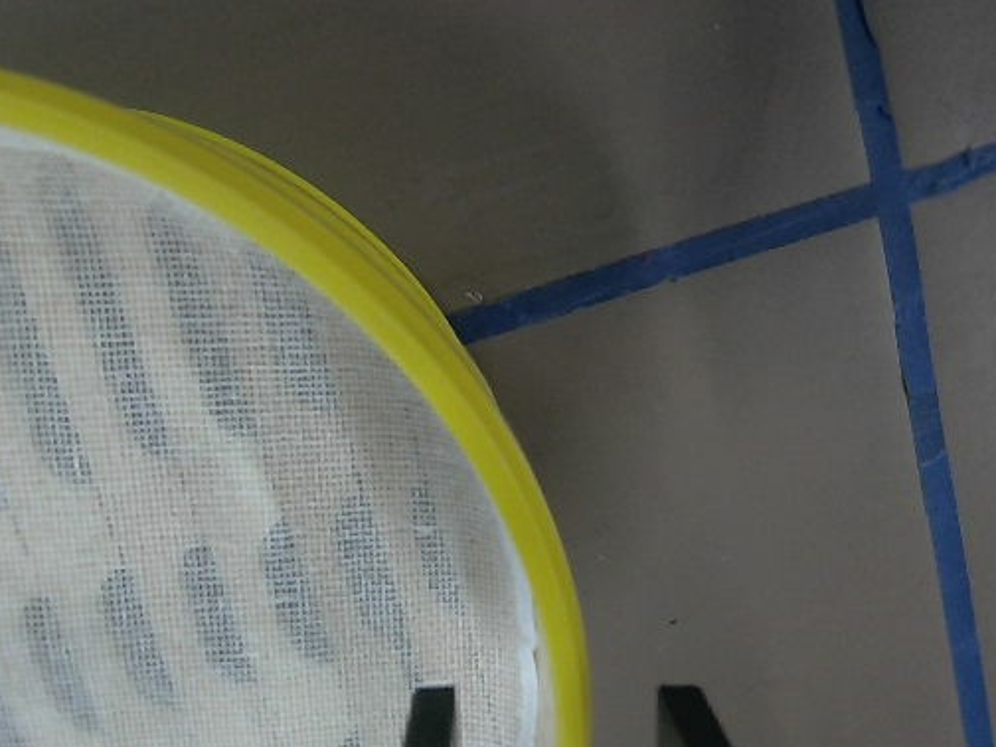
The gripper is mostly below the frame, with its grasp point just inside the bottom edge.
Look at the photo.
**Question:** Looking at the image, how far left or right of the fingertips is the white woven cloth liner at (151, 493)? Measure in centimeters. Roughly is fine. Tell me briefly.
**Answer:** Around 7 cm to the left.

**Question:** What depth does the camera see the white woven cloth liner at (151, 493) at? Measure in centimeters. Roughly is fine. Tell me briefly.
**Answer:** Its depth is about 17 cm.

**Question:** up or down, end-effector frame, gripper line to the white woven cloth liner at (151, 493), how far
Measure in centimeters. Roughly is fine. Tell me briefly.
**Answer:** Target offset 4 cm up.

